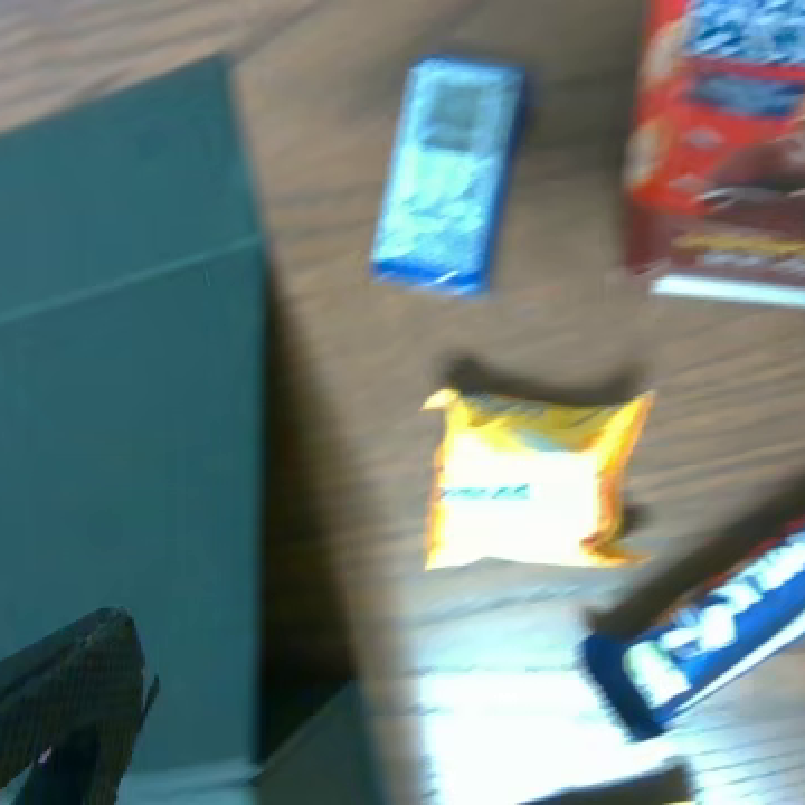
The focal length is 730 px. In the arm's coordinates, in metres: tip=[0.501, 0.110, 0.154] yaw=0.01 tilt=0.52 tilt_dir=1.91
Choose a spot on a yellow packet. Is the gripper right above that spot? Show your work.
Yellow packet: pixel (531, 457)
Spot straight below the gripper: (562, 535)
Gap right in the image ~ -0.009 m
Gap up in the image ~ 0.024 m
Image right, in the arm's axes = (cos(yaw), sin(yaw)) = (cos(0.01), sin(0.01)) = (1.000, 0.010)
Image up, in the arm's axes = (-sin(yaw), cos(yaw)) = (-0.010, 1.000)
Move = gap right * image right + gap up * image up = -0.009 * (1.000, 0.010) + 0.024 * (-0.010, 1.000) = (-0.009, 0.024) m
New position = tip + move = (0.501, 0.110) + (-0.009, 0.024) = (0.492, 0.134) m
Distance to move = sqrt((-0.009)**2 + 0.024**2) = 0.026 m
Lined up (within 0.02 m)? 0.026 >= 0.02, so no
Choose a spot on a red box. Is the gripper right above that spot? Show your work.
Red box: pixel (774, 77)
Spot straight below the gripper: (562, 535)
Gap right in the image ~ 0.062 m
Gap up in the image ~ 0.133 m
Image right, in the arm's axes = (cos(yaw), sin(yaw)) = (cos(0.01), sin(0.01)) = (1.000, 0.010)
Image up, in the arm's axes = (-sin(yaw), cos(yaw)) = (-0.010, 1.000)
Move = gap right * image right + gap up * image up = 0.062 * (1.000, 0.010) + 0.133 * (-0.010, 1.000) = (0.061, 0.134) m
New position = tip + move = (0.501, 0.110) + (0.061, 0.134) = (0.562, 0.244) m
Distance to move = sqrt(0.061**2 + 0.134**2) = 0.147 m
Lined up (within 0.02 m)? 0.147 >= 0.02, so no
